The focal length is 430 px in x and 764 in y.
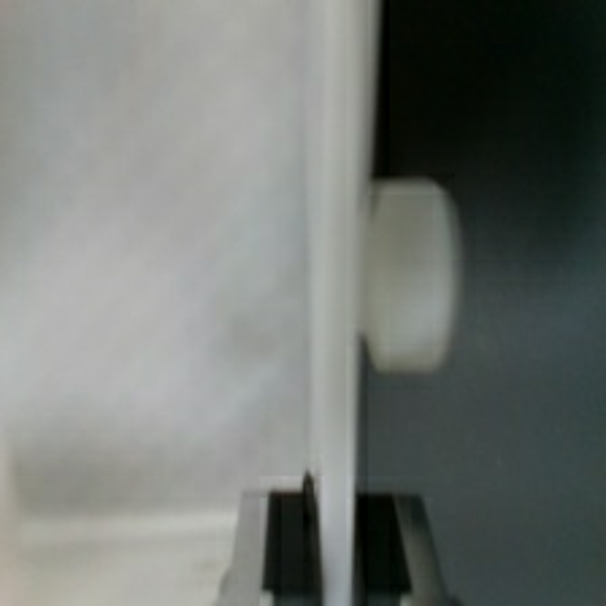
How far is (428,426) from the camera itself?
0.175m

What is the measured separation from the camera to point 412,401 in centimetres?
17.3
